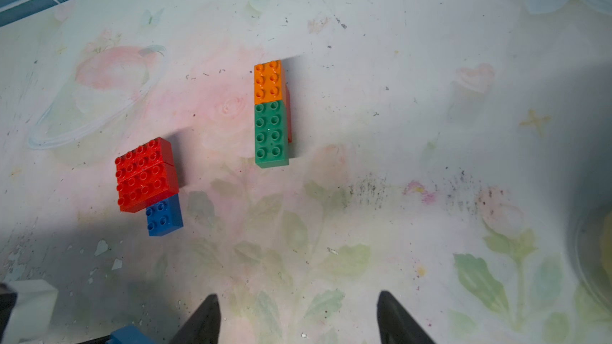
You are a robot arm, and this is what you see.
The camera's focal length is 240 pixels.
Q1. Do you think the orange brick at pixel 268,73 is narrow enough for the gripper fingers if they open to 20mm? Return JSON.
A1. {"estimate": false}

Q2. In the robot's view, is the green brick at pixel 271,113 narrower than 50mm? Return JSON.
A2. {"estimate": true}

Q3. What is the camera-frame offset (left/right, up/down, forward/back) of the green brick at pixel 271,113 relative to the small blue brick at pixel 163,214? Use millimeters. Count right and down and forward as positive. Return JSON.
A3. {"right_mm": 128, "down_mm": -106, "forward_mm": -23}

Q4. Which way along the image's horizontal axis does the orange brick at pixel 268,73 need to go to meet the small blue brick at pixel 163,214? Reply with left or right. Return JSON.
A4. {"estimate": "left"}

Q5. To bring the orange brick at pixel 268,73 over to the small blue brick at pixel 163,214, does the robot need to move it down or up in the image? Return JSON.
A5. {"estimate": "down"}

